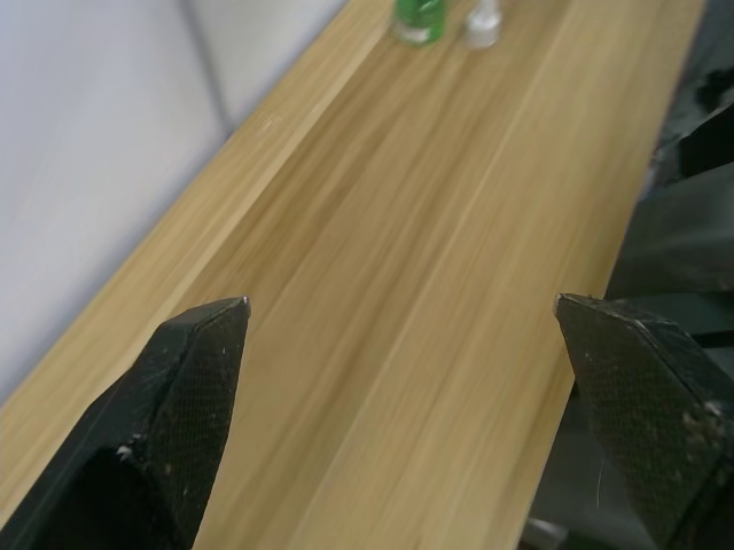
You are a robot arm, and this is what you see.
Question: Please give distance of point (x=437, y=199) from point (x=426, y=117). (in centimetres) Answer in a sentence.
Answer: distance from point (x=437, y=199) to point (x=426, y=117) is roughly 8.0 centimetres

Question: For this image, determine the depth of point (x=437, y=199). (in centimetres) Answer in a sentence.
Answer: The range from the camera to point (x=437, y=199) is 32.0 centimetres.

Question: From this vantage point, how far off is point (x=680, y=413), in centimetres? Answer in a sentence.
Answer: From where the picture was taken, point (x=680, y=413) is about 6.5 centimetres away.

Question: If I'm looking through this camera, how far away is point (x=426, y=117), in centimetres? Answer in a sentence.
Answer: Measured from the camera, point (x=426, y=117) is 35.8 centimetres away.

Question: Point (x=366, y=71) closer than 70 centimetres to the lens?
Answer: yes

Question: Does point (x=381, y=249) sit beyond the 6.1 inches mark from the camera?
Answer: yes

